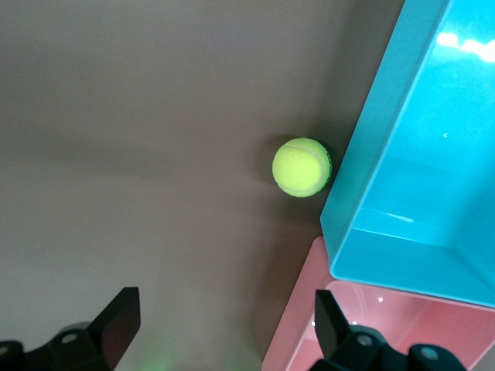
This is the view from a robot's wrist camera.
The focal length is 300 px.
[request] To push the blue bin at (407, 216) off the farther of the photo's left and right edges, which side of it do I poke, left or right?
[reply] right
[request] Is more or less of the blue bin at (407, 216) found on the photo's left half than on its right half?
[reply] less
